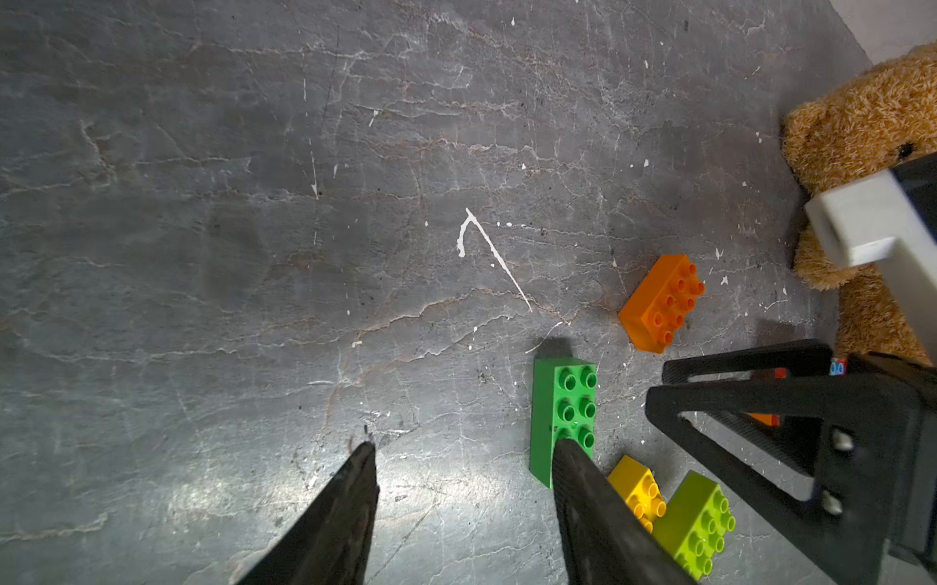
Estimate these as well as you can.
forward distance from the gripper tips along the gripper's axis to the green lego brick @ (564, 376): 0.08 meters
the adjoining orange brick @ (655, 311) lateral offset from jaws: Right 0.12 meters
the adjoining orange brick @ (655, 311) forward distance from tips along the gripper's axis: 0.12 meters
the green lego brick @ (564, 376) left or right of hand: Right
